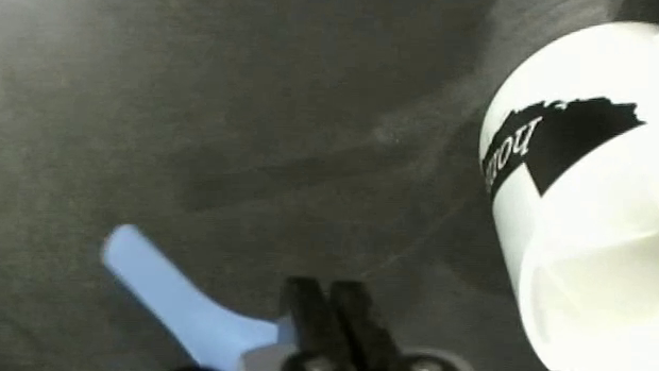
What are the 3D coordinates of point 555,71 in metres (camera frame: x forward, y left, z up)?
(0.273, -0.071, 0.036)

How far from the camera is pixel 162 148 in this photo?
1.055 feet

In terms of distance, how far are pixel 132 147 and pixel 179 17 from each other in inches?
2.31

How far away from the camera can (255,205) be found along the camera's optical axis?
1.083ft

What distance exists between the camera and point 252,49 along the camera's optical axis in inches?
11.92

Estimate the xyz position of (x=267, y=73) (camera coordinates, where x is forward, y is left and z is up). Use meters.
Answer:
(0.306, 0.025, 0.043)

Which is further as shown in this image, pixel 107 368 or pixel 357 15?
pixel 107 368

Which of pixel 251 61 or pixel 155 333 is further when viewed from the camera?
pixel 155 333

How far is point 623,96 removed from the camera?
0.227 metres

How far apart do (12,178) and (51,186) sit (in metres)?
0.018

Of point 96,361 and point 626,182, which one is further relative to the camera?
point 96,361

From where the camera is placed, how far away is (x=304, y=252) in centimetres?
33.8

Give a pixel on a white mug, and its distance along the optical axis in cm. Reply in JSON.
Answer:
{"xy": [583, 95], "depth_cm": 24.3}

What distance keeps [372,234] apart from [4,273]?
17.4 centimetres

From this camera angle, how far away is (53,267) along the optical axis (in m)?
0.349

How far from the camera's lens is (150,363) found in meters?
0.368

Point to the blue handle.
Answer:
(173, 299)

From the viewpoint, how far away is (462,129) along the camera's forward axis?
0.312m

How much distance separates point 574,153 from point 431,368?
107 millimetres
